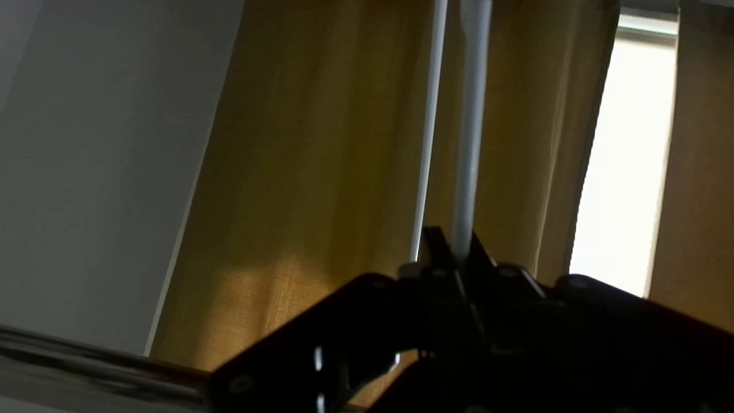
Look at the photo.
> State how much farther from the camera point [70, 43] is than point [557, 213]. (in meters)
0.225 m.
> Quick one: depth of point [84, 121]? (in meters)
1.149 m.
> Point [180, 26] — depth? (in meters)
1.206 m.
